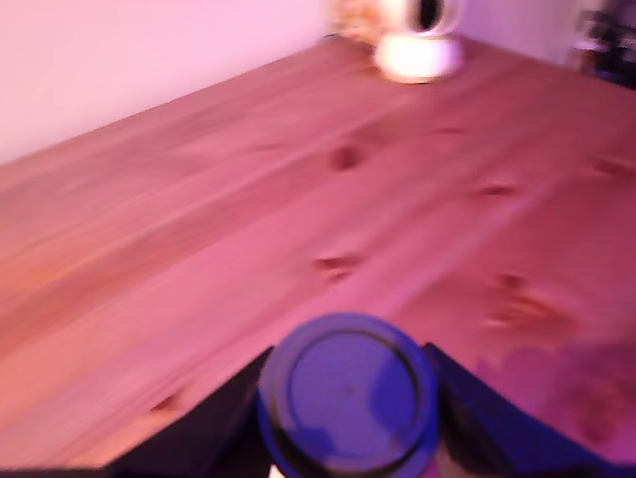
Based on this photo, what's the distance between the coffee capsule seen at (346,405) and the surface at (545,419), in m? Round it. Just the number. 0.24
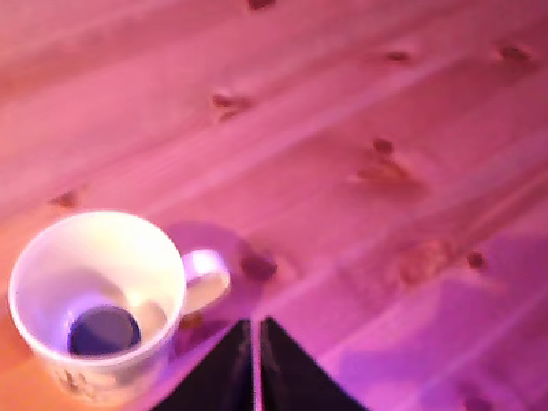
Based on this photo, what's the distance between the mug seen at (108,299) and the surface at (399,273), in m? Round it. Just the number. 0.19
